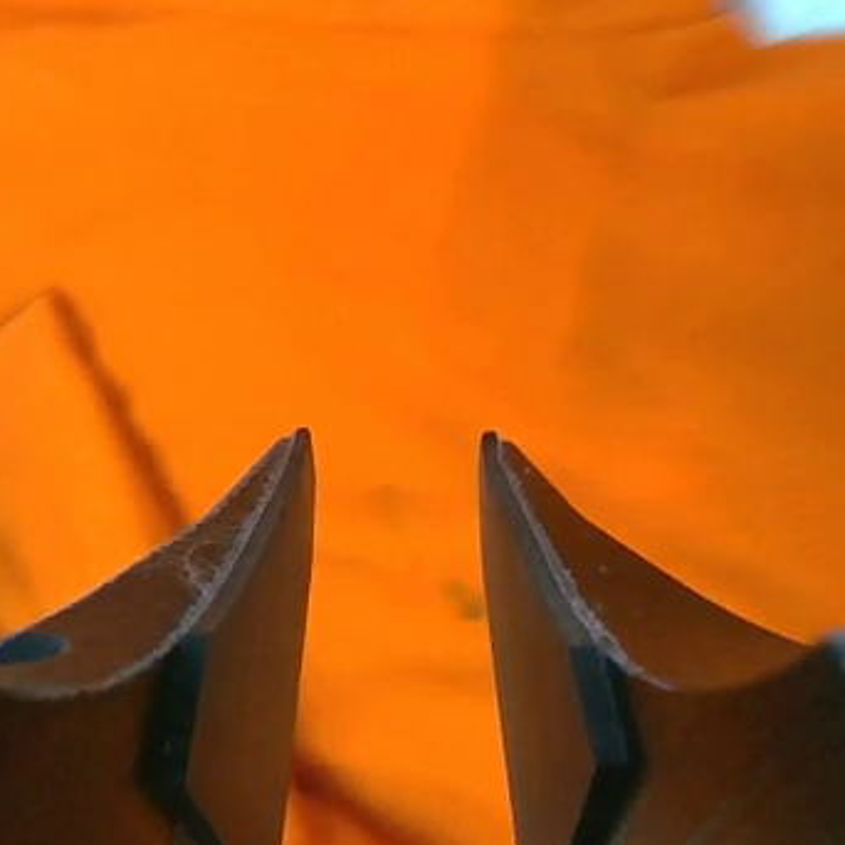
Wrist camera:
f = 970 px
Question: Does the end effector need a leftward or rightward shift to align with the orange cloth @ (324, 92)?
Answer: Easy: left.

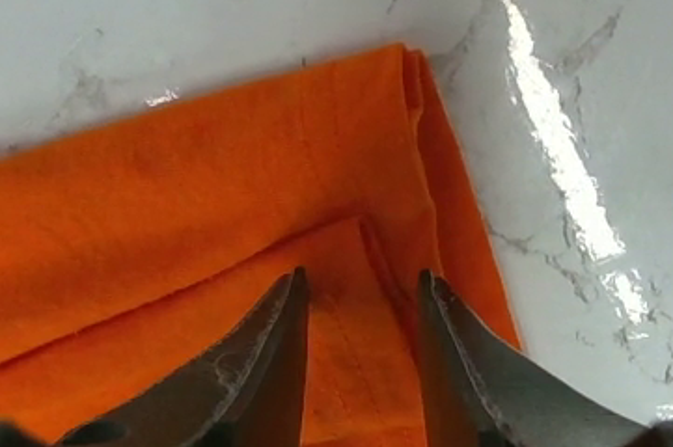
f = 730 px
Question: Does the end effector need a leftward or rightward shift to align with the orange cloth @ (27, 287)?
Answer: Easy: left.

